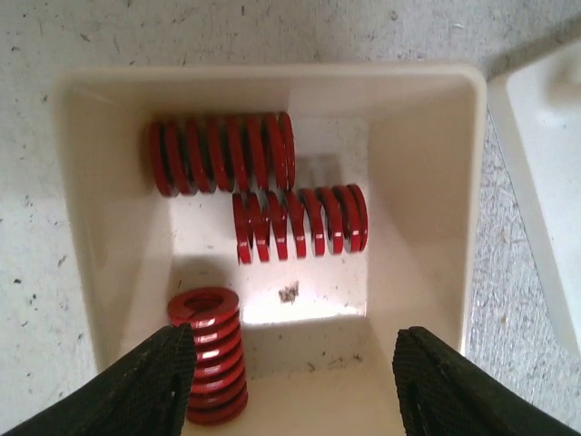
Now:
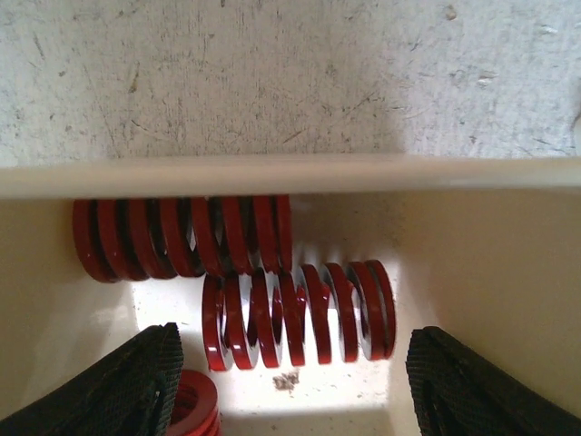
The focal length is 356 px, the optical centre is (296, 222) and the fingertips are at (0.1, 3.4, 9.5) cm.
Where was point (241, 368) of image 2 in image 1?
[262, 260]
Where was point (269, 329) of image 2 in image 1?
[281, 231]
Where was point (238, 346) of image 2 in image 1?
[260, 242]
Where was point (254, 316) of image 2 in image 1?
[270, 222]
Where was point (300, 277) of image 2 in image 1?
[301, 196]
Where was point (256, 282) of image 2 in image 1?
[270, 196]
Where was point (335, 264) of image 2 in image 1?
[326, 187]
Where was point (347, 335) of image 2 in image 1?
[334, 239]
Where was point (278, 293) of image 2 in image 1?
[286, 205]
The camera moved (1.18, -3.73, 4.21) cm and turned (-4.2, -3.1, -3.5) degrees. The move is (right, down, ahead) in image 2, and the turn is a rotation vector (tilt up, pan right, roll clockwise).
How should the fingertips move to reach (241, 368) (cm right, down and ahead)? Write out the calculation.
Same point in image 1: (262, 260)
Lens distortion: small
With the camera's turn undone = (262, 260) rotated by (4.2, 3.1, 3.5) degrees = (280, 232)
Shift in y = 232 - 368 = -136 px
Pixels from centre = 232 - 222 = 10 px
Depth = (focal length × move down - pixels from centre × move ahead) / shift = (356 × (-3.73) - 10 × 4.21) / (-136) = (-1327.88 - 42.1) / (-136) = -1369.98 / (-136) = 10.1 cm
Right of the camera = (x - centre x) × depth / focal length = (241 - 296) × 10.1 / 356 = -1.6 cm
Down from the camera = (y - centre y) × depth / focal length = (368 - 222) × 10.1 / 356 = 4.1 cm
From the fingertips = (right, down, depth) - fingertips = (-1.6, 4.1, 10.1) - (0.1, 3.4, 9.5) = (-1.7, 0.7, 0.6) cm
Would closing now pinch that exact spot? yes
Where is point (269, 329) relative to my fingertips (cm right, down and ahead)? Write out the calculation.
Same point in image 1: (281, 231)
Lens distortion: small
With the camera's turn undone = (281, 231) rotated by (4.2, 3.1, 3.5) degrees = (301, 205)
Shift in y = 205 - 329 = -124 px
Pixels from centre = 205 - 222 = -17 px
Depth = (focal length × move down - pixels from centre × move ahead) / shift = (356 × (-3.73) - (-17) × 4.21) / (-124) = (-1327.88 - (-71.57)) / (-124) = -1256.31 / (-124) = 10.1 cm
Right of the camera = (x - centre x) × depth / focal length = (269 - 296) × 10.1 / 356 = -0.8 cm
Down from the camera = (y - centre y) × depth / focal length = (329 - 222) × 10.1 / 356 = 3.0 cm
From the fingertips = (right, down, depth) - fingertips = (-0.8, 3.0, 10.1) - (0.1, 3.4, 9.5) = (-0.9, -0.4, 0.6) cm
Would closing now pinch that exact spot? maybe
